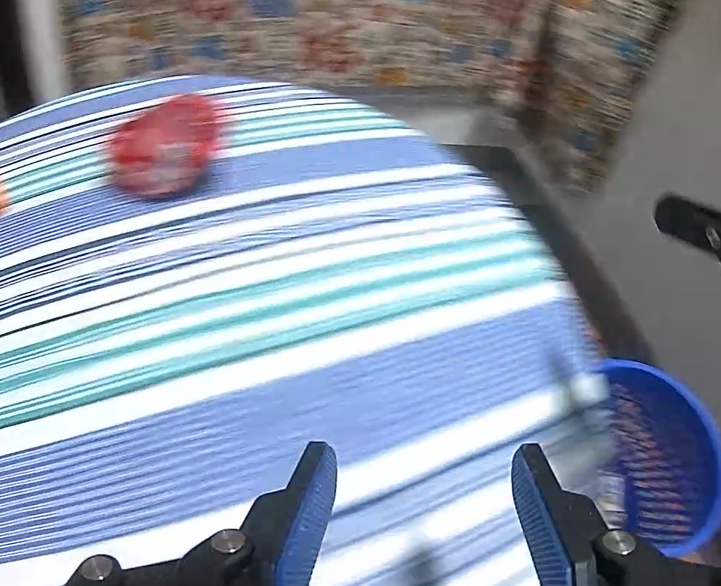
Depth of the spot at <287, 278> minus depth of the striped round table at <203, 352>, in cm?
Answer: Measured from the camera, the spot at <287, 278> sits behind the striped round table at <203, 352> by 4.0 centimetres.
Let me know the depth of the red wrapper at <167, 155>. (Unit: cm)
Answer: The range from the camera to the red wrapper at <167, 155> is 29.3 centimetres.
How far is the spot at <488, 10> from me, looking through this camera, in cm?
Answer: The camera sees the spot at <488, 10> at a depth of 82.2 centimetres.
Give an estimate of the distance between the red wrapper at <167, 155> and the striped round table at <203, 352>. (Unit: cm)
Answer: The actual distance between the red wrapper at <167, 155> and the striped round table at <203, 352> is close to 15.4 centimetres.
From the camera's point of view, which is nearer: the spot at <591, 482> or the spot at <285, 35>?
Answer: Of the spot at <591, 482> and the spot at <285, 35>, nearest the camera position is the spot at <591, 482>.
What's the straight distance from the spot at <591, 482> over to the spot at <285, 35>, in cm?
Answer: In the real scene, the spot at <591, 482> and the spot at <285, 35> are separated by 90.4 centimetres, point to point.
Find which of the spot at <183, 3> and the spot at <377, 236> lies farther from the camera.
Answer: Out of the spot at <183, 3> and the spot at <377, 236>, the one further from the camera is the spot at <183, 3>.
Give me the range from the camera to the spot at <463, 393>. (Unit: cm)
Answer: In this image, the depth of the spot at <463, 393> is roughly 22.1 centimetres.
